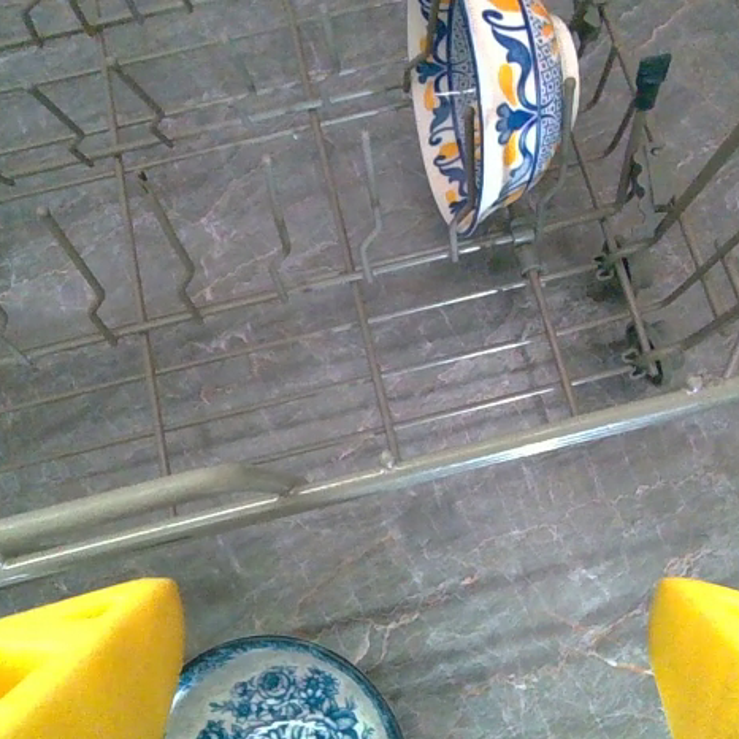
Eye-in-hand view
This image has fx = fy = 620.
(1) alignment move for the patterned bowl at (505, 54), in cm? Tell me briefly.
Solution: I'd say 3.3cm right and 7.9cm up.
(2) How much further along its pointing direction must the tool tip go to reach the level of the patterned bowl at (505, 54), in cm? Tell me briefly.
Solution: About 18.6cm.
